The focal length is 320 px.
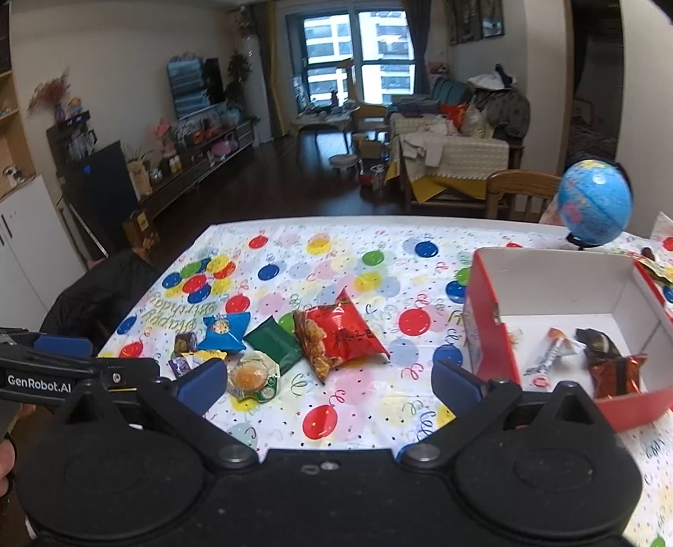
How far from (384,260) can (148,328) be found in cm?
40.8

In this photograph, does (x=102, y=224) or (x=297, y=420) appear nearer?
(x=297, y=420)

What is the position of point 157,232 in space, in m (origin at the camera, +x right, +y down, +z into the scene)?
(-1.390, -0.329, 2.200)

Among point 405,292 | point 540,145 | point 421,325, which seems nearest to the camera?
point 421,325

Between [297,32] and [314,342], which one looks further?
[297,32]

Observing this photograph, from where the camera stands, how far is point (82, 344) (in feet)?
0.60

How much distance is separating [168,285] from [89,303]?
0.22 meters

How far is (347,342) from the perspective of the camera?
34.4cm

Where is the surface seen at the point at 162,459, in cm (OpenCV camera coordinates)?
(-3.3, 3.5, 4.7)

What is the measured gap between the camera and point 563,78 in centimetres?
137.4

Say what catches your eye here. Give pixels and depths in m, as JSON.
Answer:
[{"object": "wooden chair", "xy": [521, 192], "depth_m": 0.817}, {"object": "box", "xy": [492, 333], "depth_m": 0.285}, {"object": "blue globe", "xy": [595, 206], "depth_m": 0.345}]

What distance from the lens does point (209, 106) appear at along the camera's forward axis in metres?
3.45

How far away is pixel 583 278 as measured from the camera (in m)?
0.35

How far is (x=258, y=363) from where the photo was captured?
0.35m

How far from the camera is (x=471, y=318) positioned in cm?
36.4

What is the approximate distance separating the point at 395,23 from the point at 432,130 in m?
3.09

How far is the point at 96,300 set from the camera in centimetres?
54.1

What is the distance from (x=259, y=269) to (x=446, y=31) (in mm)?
4602
